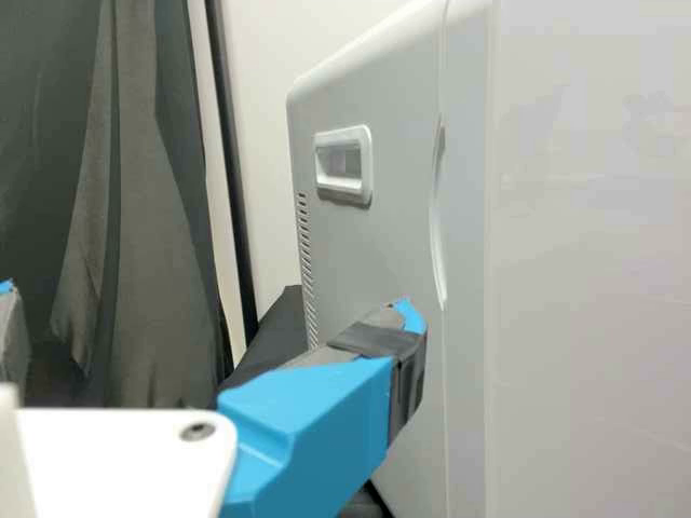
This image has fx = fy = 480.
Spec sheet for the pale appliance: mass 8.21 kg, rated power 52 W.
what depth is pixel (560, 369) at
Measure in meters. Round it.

0.23 metres

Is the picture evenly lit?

No, the right side and the white part at the lower left are very bright, while the fabric on the left is quite dark.

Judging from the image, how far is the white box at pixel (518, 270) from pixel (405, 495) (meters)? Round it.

0.22 metres

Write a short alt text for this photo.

A blue gripper finger wrapped in grey tape is held beside a pale, boxy appliance with a recessed side handle.

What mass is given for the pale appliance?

8.21 kg

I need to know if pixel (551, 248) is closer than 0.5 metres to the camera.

yes

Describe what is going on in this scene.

A gripper with blue fingers is reaching in next to a pale appliance that looks like a mini fridge, with a handle and vent slots on its side. Dark grey fabric hangs on the left, and a light wall is visible behind the appliance.

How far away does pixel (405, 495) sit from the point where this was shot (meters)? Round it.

0.35 metres

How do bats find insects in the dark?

Many bats use echolocation, making high-pitched calls and listening for the echoes.

